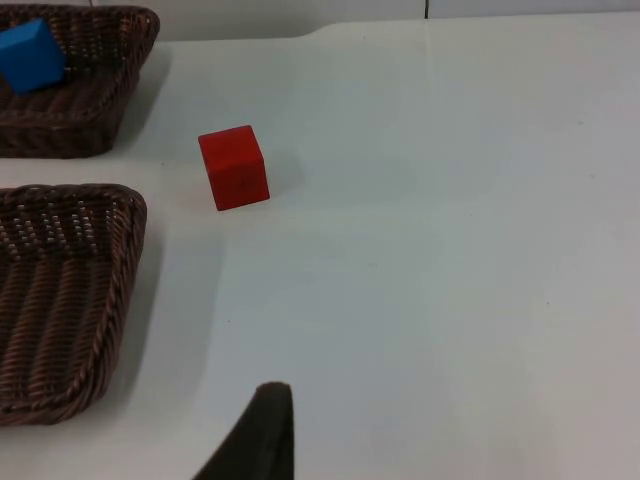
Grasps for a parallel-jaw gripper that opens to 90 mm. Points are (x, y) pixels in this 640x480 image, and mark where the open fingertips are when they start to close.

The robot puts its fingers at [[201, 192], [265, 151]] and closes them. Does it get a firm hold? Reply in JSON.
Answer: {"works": true}

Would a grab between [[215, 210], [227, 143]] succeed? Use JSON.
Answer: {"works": true}

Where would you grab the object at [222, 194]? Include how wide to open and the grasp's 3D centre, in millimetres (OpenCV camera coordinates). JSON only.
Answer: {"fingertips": [[197, 182], [273, 164]], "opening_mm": 70, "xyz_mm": [-75, -76, 549]}

